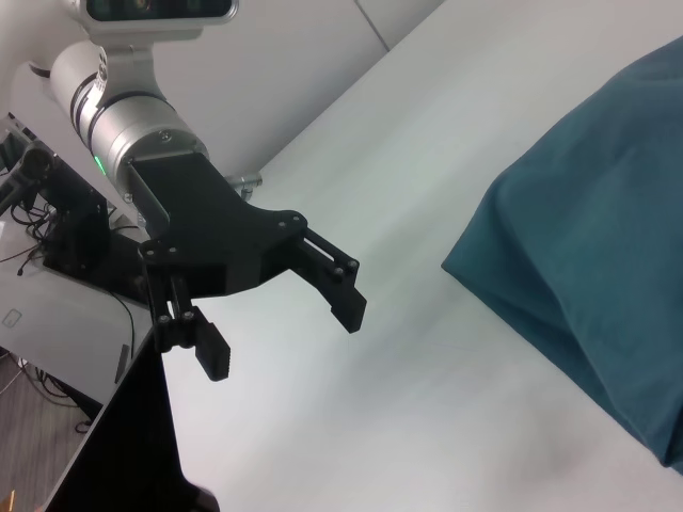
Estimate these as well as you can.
- Camera-wise, the spot at (439, 438) or the spot at (476, 118), which is closer?
= spot at (439, 438)
- Camera-wise, the spot at (37, 325) or the spot at (173, 395), which is closer?
= spot at (173, 395)
- Camera-wise, the spot at (28, 394) or the spot at (466, 419), which is closer?
= spot at (466, 419)
